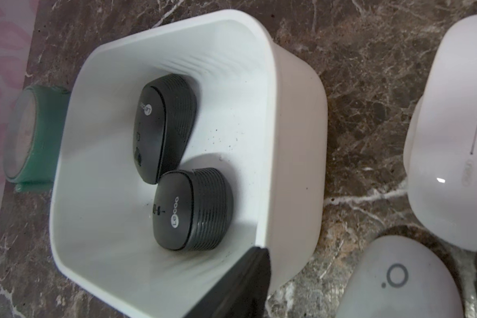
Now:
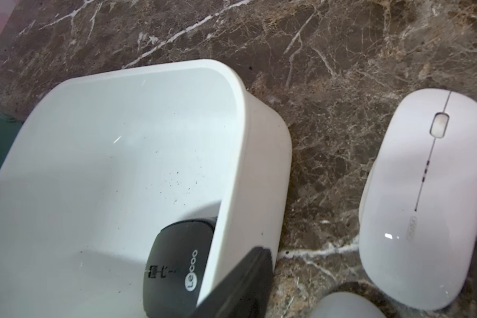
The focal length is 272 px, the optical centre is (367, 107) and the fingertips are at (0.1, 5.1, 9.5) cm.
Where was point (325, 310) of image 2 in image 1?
[377, 252]
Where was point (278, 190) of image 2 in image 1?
[318, 141]
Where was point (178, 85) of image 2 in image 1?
[203, 41]
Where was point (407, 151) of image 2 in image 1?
[458, 89]
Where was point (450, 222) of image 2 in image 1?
out of view
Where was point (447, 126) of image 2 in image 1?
out of view
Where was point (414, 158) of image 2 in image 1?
[467, 96]
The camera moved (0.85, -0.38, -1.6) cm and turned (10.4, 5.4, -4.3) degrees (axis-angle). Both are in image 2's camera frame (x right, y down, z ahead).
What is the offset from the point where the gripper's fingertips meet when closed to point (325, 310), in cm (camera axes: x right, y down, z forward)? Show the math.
Match in image 1: (377, 252)
Lens distortion: small, but non-square pixels can throw off triangulation
Depth by eye ≈ 15.0 cm
Right of the camera ≈ -2.3 cm
Down from the camera ≈ 10.4 cm
From the fingertips = (right, down, depth) - fingertips = (-2.3, 10.4, 15.0) - (0.1, 5.1, 9.5) = (-2.4, 5.3, 5.5) cm
If I closed now, would that point be between the fingertips? no
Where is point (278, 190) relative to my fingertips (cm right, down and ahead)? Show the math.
Match in image 1: (318, 141)
Lens distortion: small
Corrected for the turn = (318, 141) rotated by (-10.4, -5.4, 4.3) degrees = (284, 189)
Disparity in x = 284 - 278 = 6 px, too small to triangulate
Depth by eye ≈ 17.6 cm
Right of the camera ≈ -5.7 cm
Down from the camera ≈ 5.0 cm
From the fingertips = (right, down, depth) - fingertips = (-5.7, 5.0, 17.6) - (0.1, 5.1, 9.5) = (-5.8, -0.1, 8.1) cm
If I closed now, would that point be between the fingertips? no
